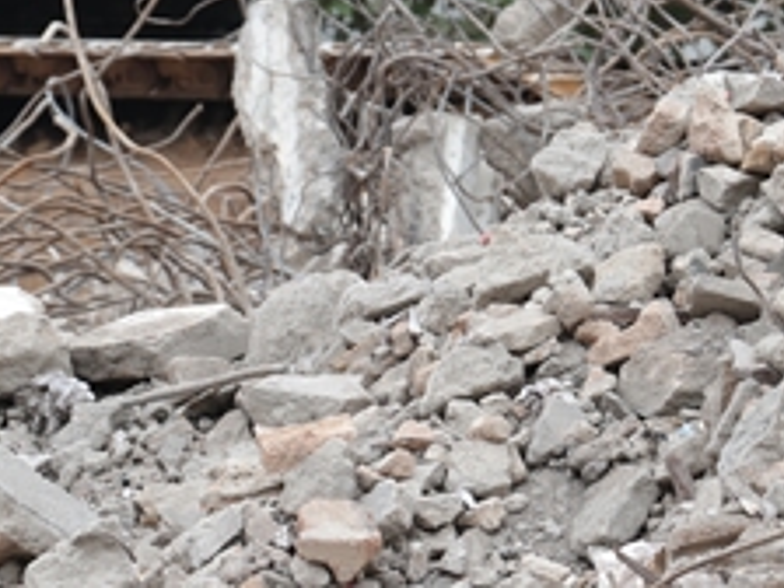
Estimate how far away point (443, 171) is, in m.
11.955
